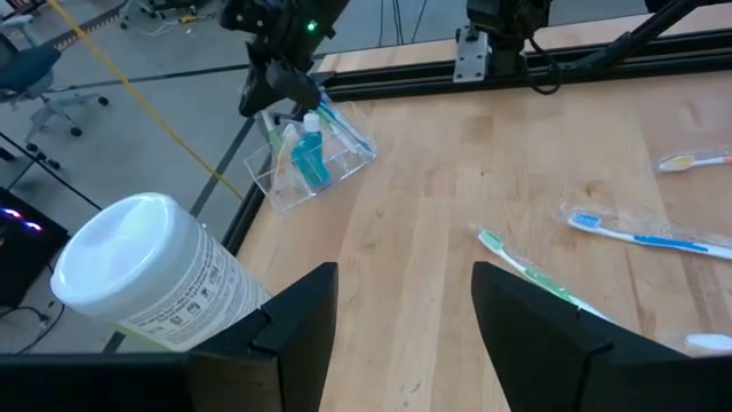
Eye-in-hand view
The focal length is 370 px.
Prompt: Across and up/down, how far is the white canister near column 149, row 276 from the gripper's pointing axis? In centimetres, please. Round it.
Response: 17 to the left, 8 down

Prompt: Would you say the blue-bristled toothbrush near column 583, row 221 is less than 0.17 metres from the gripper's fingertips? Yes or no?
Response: No.

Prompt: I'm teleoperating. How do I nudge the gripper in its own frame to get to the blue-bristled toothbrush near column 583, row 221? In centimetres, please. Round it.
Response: 23 to the right, 10 down, 29 forward

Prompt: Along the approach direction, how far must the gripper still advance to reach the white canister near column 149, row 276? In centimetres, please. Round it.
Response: 14

